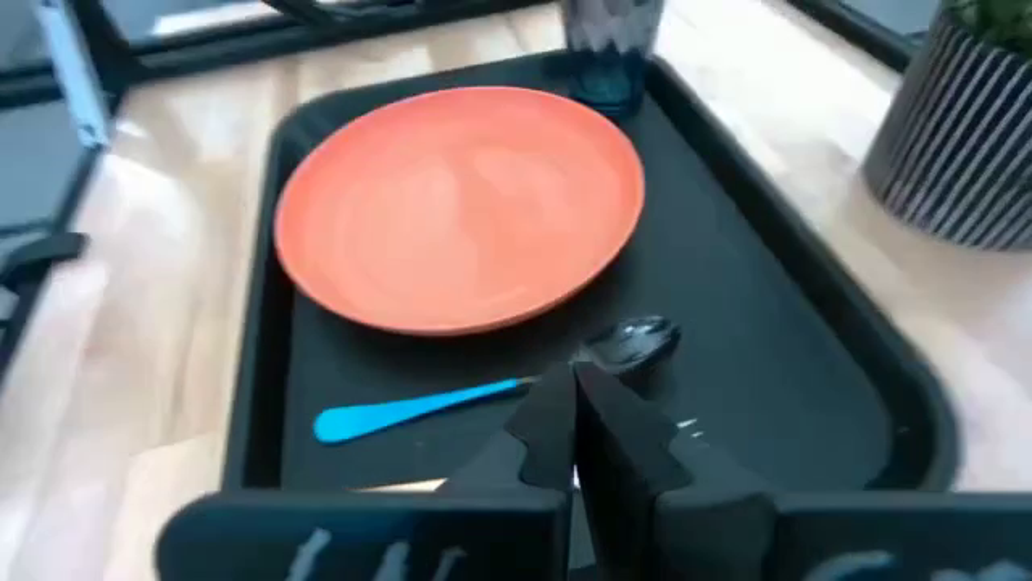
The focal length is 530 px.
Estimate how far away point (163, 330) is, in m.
0.346
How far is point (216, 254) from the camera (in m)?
0.388
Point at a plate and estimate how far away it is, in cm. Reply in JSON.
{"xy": [460, 208], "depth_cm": 37.9}
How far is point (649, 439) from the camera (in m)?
0.070
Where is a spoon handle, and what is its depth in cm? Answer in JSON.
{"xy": [349, 422], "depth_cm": 28.8}
